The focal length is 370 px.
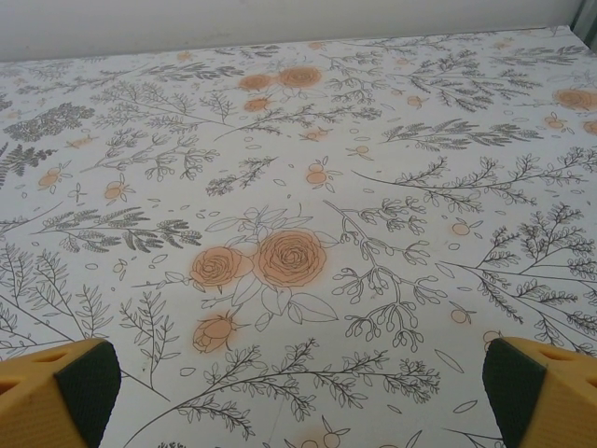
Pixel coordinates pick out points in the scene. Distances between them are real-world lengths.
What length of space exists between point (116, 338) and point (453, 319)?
0.163 metres

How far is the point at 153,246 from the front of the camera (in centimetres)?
21.6

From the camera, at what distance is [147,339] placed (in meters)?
0.178

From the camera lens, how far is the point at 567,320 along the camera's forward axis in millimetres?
167

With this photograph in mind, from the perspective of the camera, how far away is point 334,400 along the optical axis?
15.3cm

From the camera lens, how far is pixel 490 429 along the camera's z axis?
14.1 centimetres

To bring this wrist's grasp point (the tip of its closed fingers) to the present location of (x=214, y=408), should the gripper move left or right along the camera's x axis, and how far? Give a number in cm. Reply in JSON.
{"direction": "left", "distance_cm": 3.7}

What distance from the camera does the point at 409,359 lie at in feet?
0.530

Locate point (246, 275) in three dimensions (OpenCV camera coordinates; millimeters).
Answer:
(-28, 28, 198)

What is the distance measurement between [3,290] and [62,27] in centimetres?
38.8

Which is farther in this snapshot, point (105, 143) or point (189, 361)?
point (105, 143)

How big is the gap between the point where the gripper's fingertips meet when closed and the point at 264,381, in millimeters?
77

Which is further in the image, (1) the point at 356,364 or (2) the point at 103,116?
(2) the point at 103,116

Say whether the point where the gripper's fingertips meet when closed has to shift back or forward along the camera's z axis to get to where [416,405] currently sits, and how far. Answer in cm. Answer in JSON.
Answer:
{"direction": "forward", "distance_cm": 5.6}

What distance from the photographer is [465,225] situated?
20.8cm

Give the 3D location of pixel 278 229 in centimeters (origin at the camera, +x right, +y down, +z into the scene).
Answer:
(-1.2, 0.3, 21.8)

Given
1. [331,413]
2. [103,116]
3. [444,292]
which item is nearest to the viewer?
[331,413]

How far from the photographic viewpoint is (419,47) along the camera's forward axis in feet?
1.176

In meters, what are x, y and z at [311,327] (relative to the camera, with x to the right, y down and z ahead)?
(0.006, 0.050, 0.175)

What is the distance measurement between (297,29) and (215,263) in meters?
0.348

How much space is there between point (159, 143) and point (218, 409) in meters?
0.206

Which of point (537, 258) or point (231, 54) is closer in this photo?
point (537, 258)

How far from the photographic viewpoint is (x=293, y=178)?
24.6 cm

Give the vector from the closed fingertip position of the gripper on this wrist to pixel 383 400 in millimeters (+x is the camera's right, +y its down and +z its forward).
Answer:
(34, 39, 58)

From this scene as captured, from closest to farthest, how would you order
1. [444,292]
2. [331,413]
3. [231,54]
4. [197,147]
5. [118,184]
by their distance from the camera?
[331,413]
[444,292]
[118,184]
[197,147]
[231,54]

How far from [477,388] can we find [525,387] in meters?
0.085

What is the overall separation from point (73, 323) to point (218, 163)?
0.134 metres
